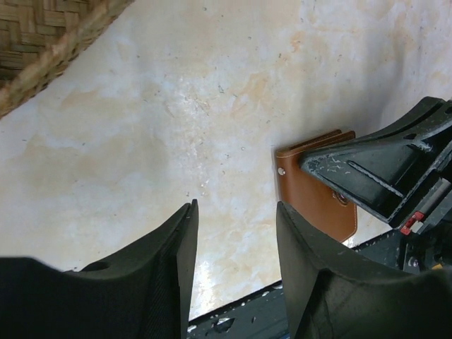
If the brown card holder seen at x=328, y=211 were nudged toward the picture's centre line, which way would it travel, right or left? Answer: left
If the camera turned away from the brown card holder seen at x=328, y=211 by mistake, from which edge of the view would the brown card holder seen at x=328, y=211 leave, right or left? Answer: right
